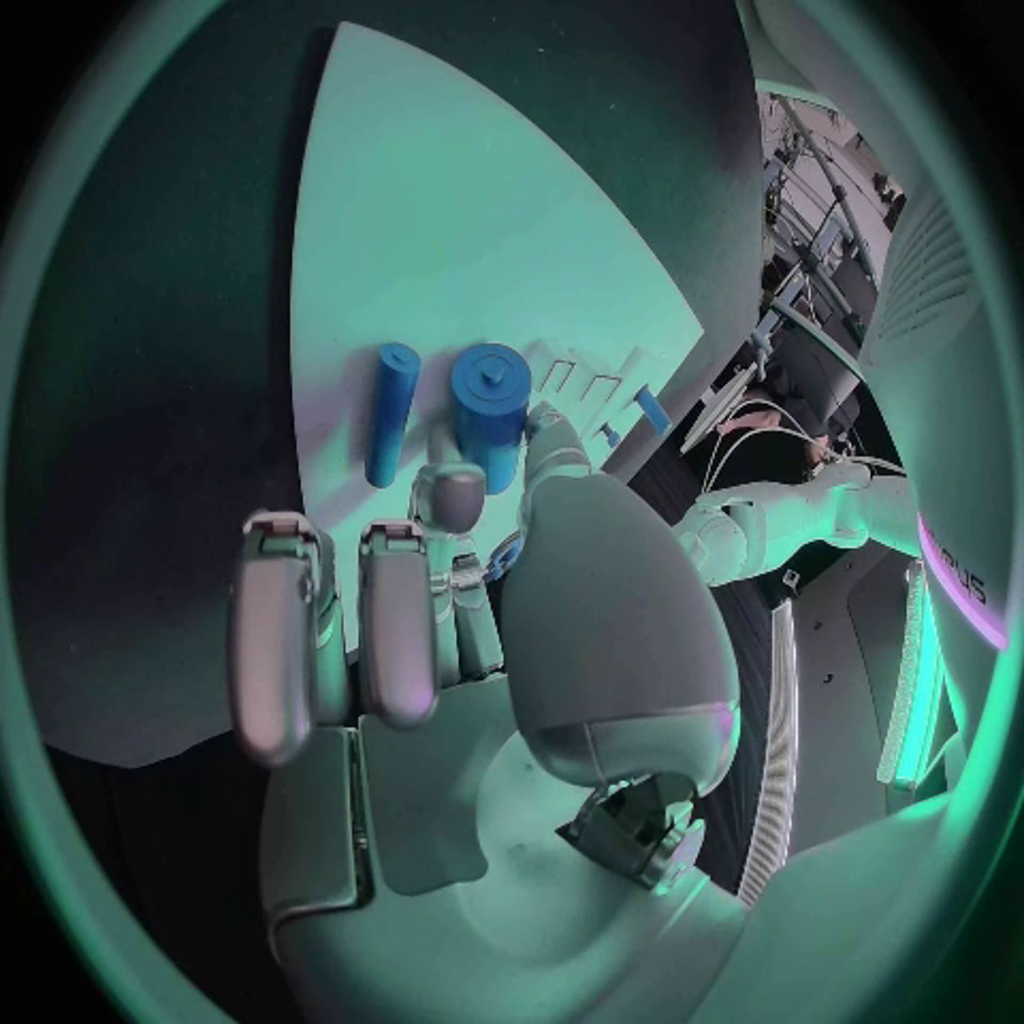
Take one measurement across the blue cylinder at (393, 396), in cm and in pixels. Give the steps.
Physical span ~ 5.0 cm
Edge pixels: (380, 488), (401, 344)
Span in the image = sqrt((401 - 380)**2 + (488 - 344)**2) = 146 px
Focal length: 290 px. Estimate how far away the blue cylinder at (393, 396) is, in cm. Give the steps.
Distance from the camera = focal length * physical span / span in the image = 290 * 5.0 / 146 = 9.9 cm
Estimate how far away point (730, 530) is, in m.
0.331
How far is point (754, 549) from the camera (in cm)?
32.6
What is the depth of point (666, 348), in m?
0.238
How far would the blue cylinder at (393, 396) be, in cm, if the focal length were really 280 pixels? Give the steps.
Distance from the camera = focal length * physical span / span in the image = 280 * 5.0 / 146 = 9.6 cm
